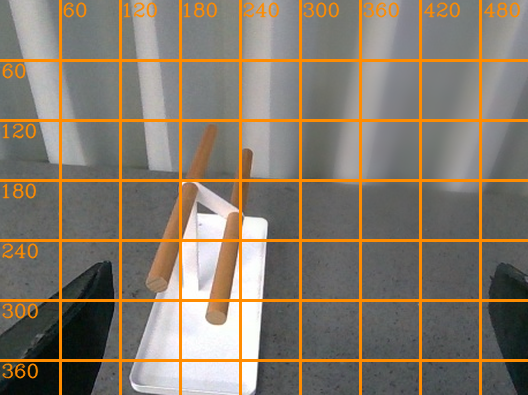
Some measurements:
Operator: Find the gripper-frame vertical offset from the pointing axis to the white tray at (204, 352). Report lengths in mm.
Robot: Down: 271 millimeters.
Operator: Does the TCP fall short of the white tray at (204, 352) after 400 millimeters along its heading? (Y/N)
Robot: N.
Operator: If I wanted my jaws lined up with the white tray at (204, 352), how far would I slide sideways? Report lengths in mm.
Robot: Left: 55 millimeters.
